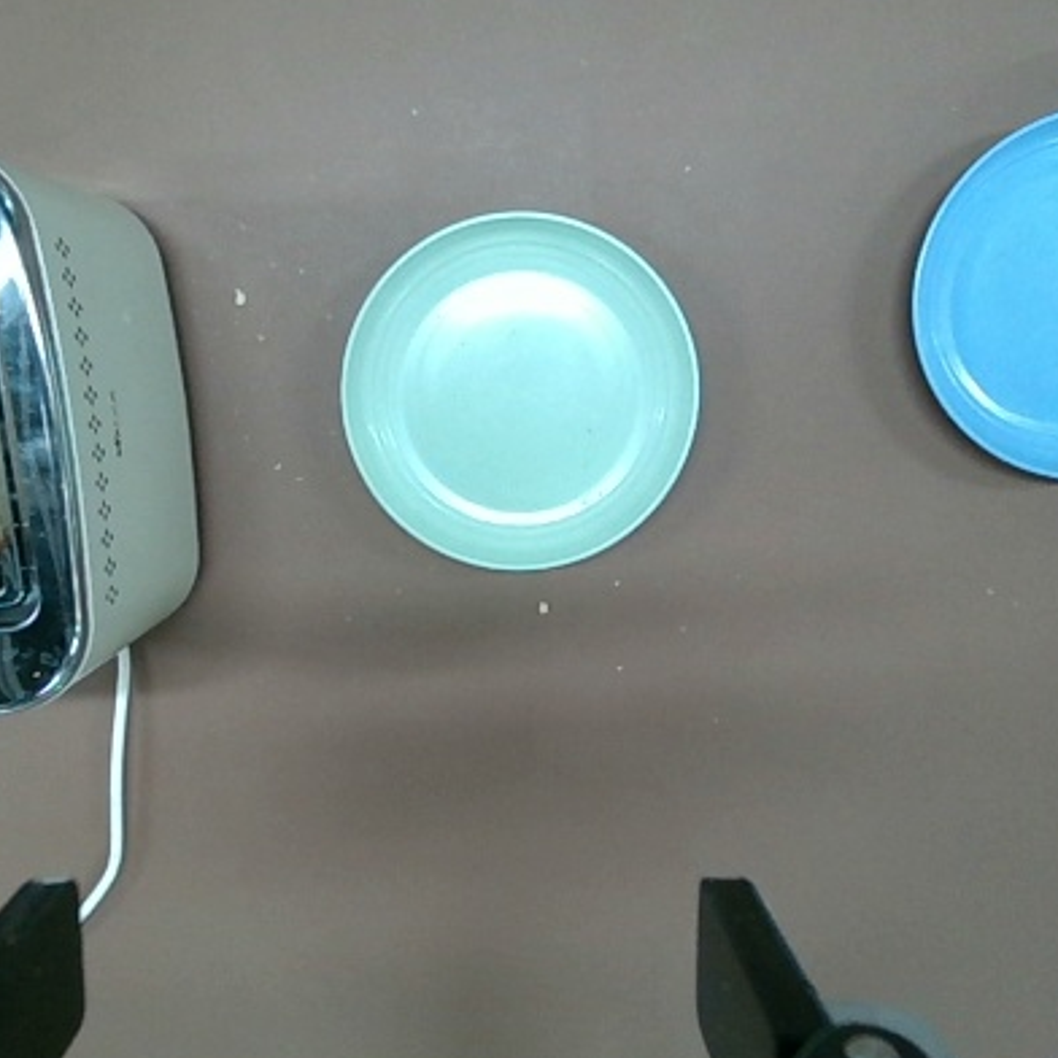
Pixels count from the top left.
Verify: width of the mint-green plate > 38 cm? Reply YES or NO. NO
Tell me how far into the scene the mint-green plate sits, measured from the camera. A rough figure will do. 60 cm
